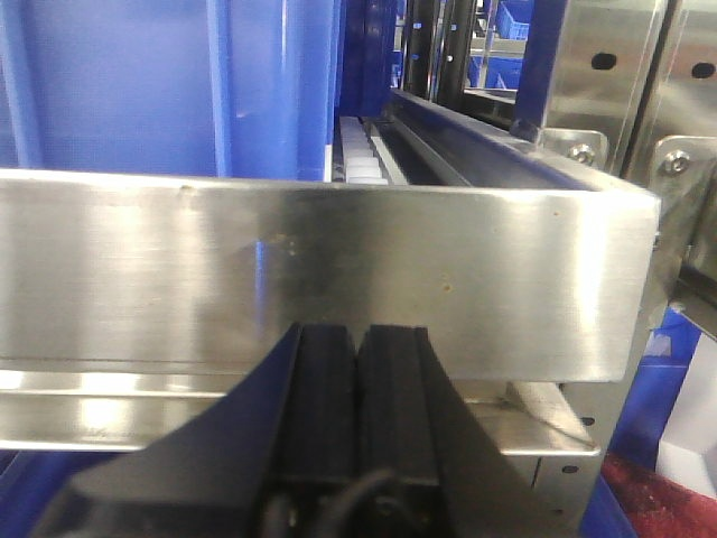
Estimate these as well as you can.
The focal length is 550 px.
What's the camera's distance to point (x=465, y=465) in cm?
7.6 centimeters
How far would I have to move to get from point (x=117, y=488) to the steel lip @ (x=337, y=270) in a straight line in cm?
12.8 centimeters
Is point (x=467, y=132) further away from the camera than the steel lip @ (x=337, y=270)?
yes
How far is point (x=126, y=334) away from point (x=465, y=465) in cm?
14.6 centimeters
